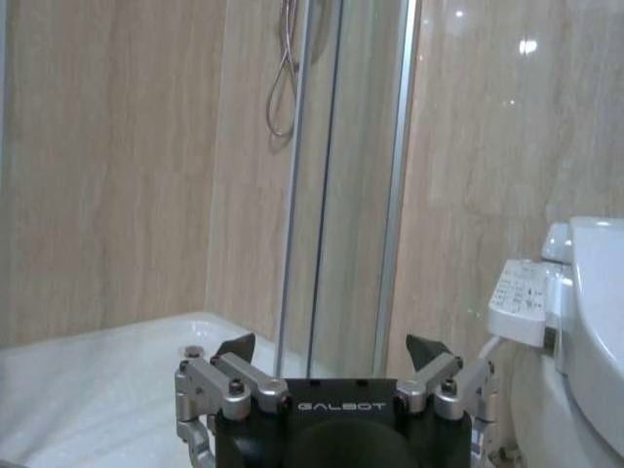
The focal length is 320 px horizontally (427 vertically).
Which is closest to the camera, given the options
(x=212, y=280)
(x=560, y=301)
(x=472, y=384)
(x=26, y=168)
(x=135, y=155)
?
(x=472, y=384)

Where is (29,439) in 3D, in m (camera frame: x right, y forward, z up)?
(-0.659, 0.709, -0.334)

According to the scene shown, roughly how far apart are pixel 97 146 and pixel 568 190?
4.476 ft

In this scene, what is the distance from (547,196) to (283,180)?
79.8cm

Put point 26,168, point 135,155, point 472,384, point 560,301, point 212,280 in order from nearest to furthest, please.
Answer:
point 472,384, point 560,301, point 26,168, point 135,155, point 212,280

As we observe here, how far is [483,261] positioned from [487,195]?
13.3cm

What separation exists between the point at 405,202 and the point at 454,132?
200mm

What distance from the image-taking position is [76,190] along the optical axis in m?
1.001

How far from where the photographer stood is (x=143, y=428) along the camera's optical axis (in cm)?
80.6

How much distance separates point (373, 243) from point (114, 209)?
0.901 m

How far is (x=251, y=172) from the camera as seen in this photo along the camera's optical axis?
4.178 ft

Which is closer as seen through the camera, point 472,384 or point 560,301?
point 472,384

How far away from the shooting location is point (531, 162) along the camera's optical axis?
79.7 cm

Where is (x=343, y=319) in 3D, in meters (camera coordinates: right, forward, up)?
(0.074, 1.021, -0.187)

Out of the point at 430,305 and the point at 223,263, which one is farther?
the point at 223,263

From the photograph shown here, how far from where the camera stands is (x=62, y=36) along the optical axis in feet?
3.063

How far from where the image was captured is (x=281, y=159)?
119.8cm

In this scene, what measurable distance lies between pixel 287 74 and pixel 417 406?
3.941 ft

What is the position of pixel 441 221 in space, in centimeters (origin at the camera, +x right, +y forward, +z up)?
(34.5, 91.3, 4.2)

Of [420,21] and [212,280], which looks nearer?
[420,21]

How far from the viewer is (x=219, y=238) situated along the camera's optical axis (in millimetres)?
1358

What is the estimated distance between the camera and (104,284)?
109.9 cm

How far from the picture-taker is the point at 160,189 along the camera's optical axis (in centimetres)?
122.4
